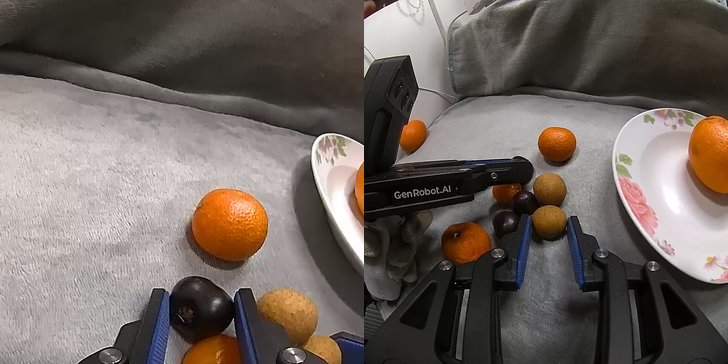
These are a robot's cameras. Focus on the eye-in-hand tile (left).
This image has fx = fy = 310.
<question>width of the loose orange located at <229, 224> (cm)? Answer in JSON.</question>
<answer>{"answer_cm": 3.6}</answer>
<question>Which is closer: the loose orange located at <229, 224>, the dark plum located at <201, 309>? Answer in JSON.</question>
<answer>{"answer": "dark plum"}</answer>
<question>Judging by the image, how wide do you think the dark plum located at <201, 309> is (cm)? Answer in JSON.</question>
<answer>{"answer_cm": 2.7}</answer>
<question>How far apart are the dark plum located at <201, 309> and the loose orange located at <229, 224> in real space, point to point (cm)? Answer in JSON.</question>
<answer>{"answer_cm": 4.0}</answer>
